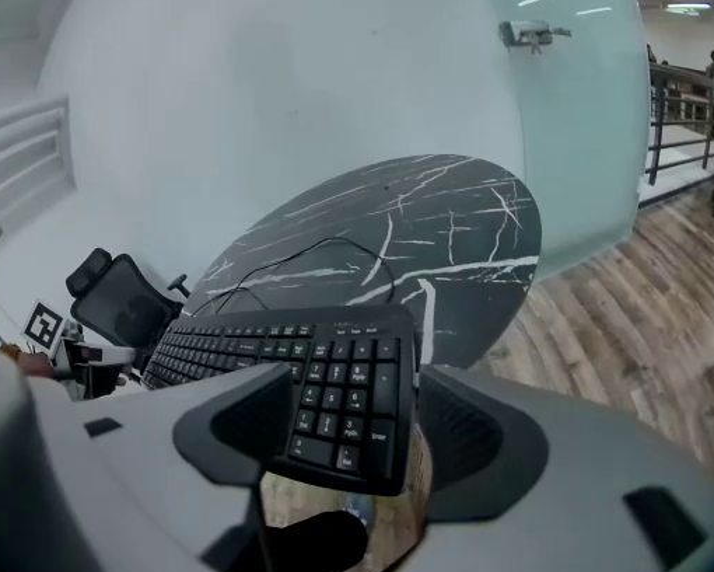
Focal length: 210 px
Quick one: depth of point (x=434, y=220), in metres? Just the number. 0.301
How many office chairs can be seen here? One office chair
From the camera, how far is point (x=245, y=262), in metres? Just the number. 0.471
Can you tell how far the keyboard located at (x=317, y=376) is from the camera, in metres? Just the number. 0.166
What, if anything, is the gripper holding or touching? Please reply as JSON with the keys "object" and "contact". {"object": "black keyboard", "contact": "appears to be held between the jaws"}
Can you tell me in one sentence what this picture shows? A gripper's two jaws are at a black computer keyboard beside a dark, white-veined tabletop, in a room with white walls, a glass door and a wood-look floor.
